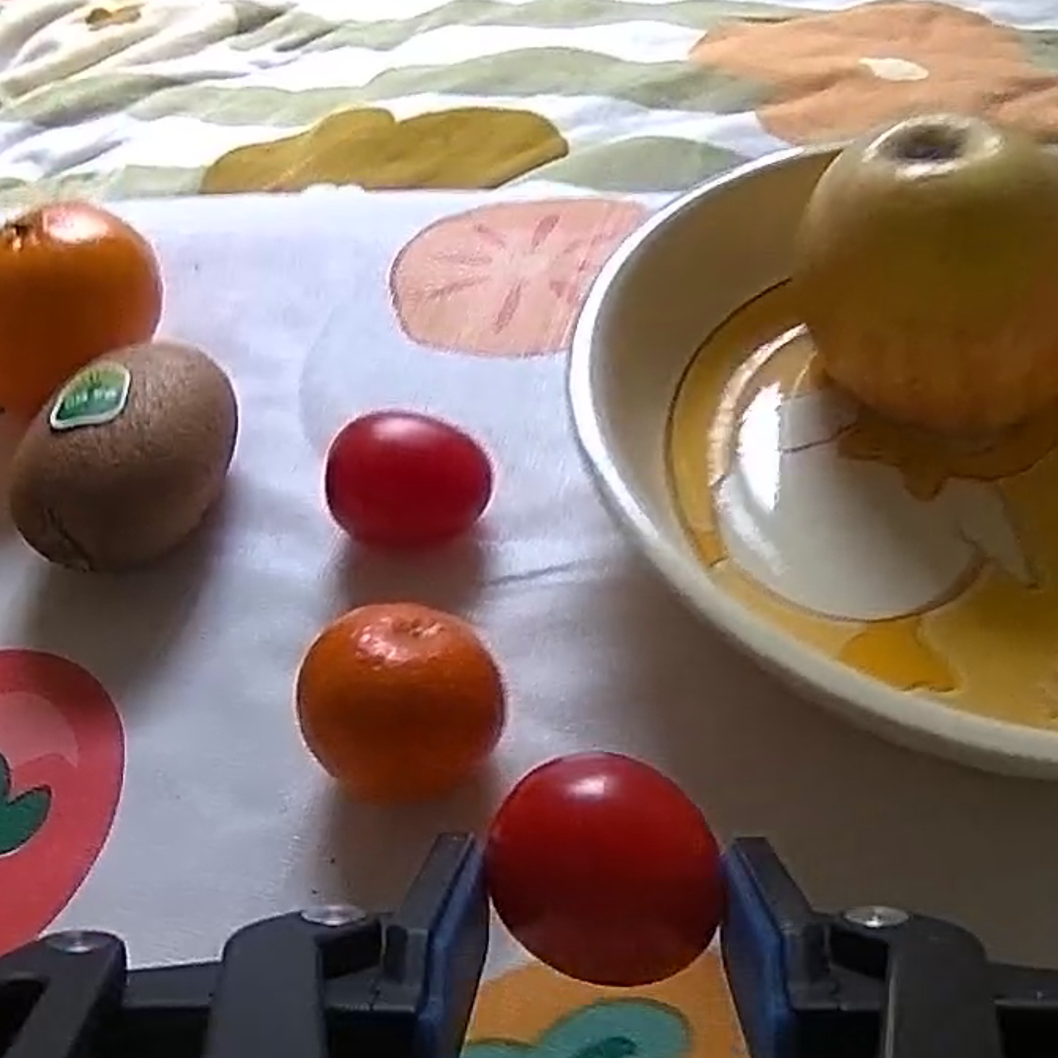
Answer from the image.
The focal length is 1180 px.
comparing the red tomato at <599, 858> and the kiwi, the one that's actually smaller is the red tomato.
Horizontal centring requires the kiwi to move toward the right.
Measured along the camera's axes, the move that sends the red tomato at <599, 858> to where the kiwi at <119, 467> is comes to 0.101 m left, 0.057 m up and 0.103 m forward.
